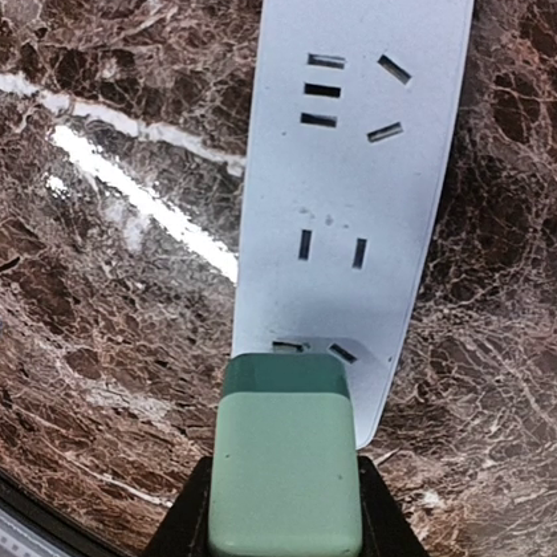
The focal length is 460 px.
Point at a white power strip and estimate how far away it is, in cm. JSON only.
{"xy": [366, 19], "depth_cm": 8.4}
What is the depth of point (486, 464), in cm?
15.9
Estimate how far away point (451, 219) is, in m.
0.125
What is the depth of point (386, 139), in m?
0.093
